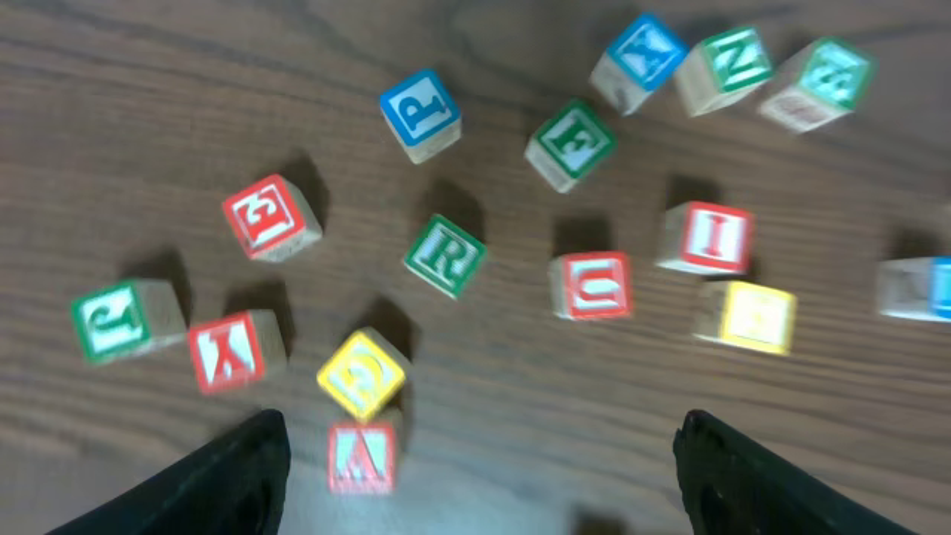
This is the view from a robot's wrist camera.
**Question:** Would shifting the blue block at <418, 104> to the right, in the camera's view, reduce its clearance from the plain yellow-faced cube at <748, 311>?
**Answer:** yes

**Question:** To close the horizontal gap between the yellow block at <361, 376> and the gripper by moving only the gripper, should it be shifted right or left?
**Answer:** left

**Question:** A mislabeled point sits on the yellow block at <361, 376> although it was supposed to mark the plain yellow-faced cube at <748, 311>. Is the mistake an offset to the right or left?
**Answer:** left

